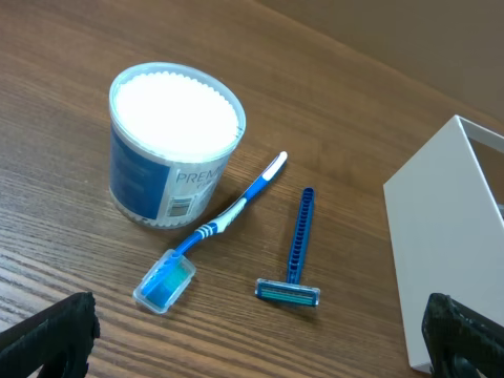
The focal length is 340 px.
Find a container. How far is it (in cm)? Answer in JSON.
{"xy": [164, 182], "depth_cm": 19.8}
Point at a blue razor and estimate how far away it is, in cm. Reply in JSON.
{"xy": [288, 292], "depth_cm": 23.3}
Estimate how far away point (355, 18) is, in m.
0.537
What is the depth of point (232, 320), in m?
0.220
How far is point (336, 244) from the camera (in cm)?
29.2
